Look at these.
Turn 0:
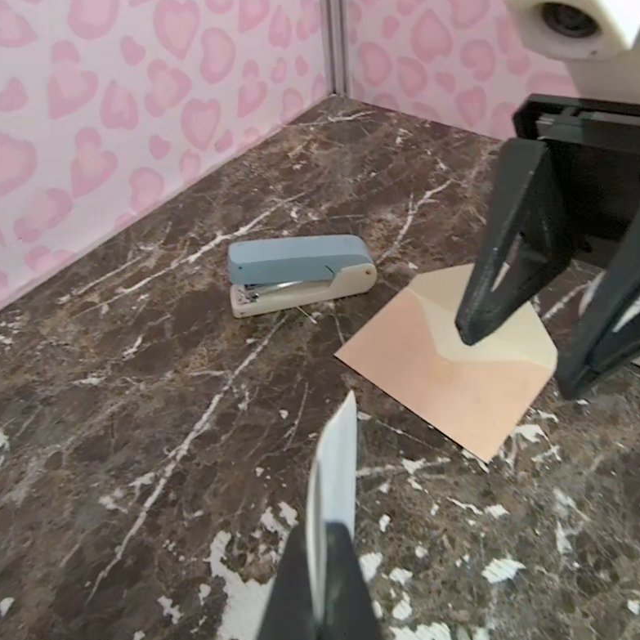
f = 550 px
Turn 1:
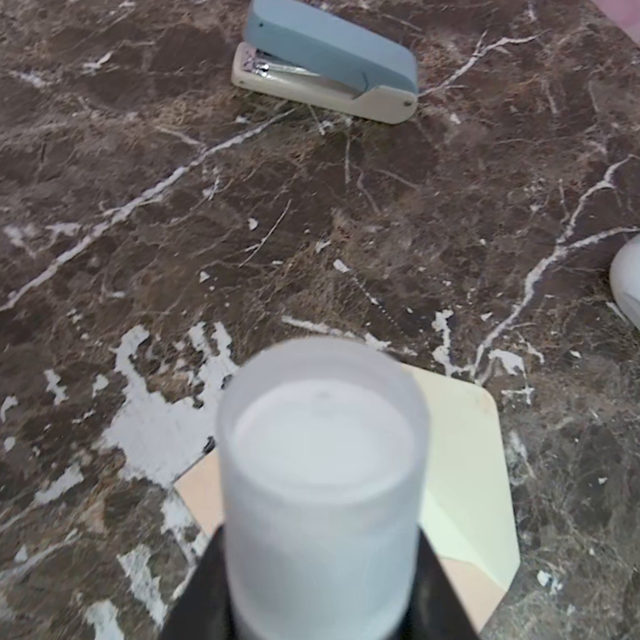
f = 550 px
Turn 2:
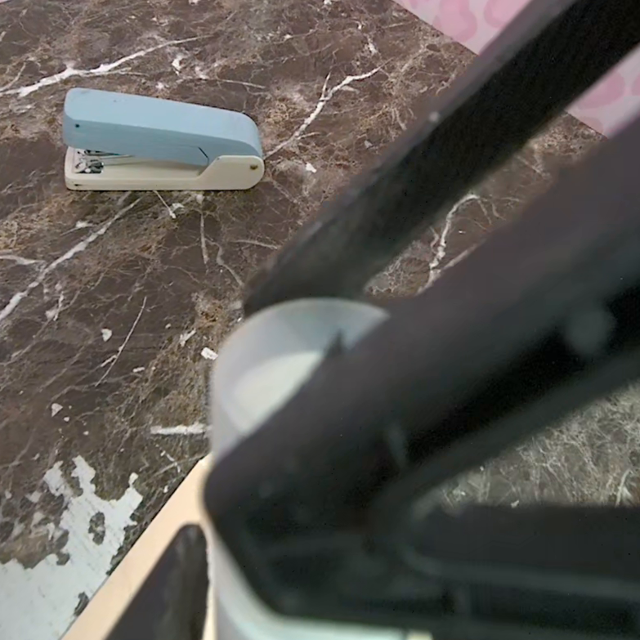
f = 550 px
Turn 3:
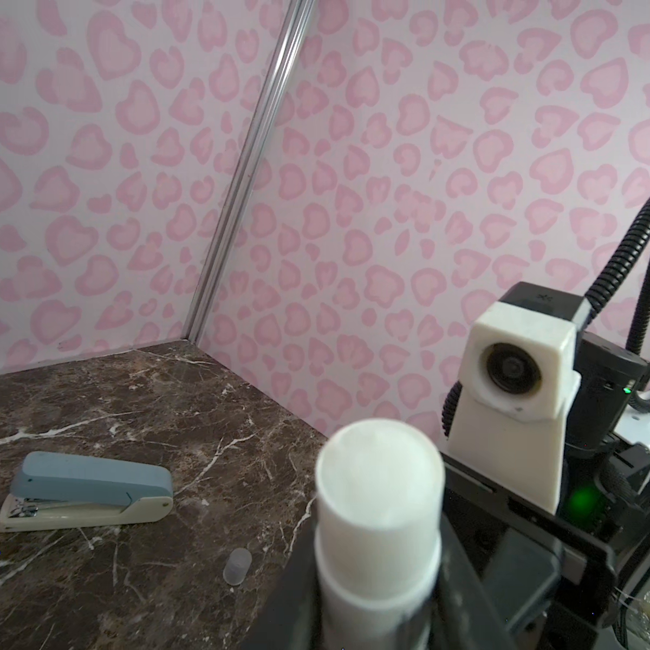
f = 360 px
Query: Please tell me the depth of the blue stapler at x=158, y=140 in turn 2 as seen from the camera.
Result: 403 mm
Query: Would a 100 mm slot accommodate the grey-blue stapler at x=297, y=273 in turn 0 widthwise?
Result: yes
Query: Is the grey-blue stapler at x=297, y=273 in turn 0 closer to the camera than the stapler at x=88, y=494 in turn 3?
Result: no
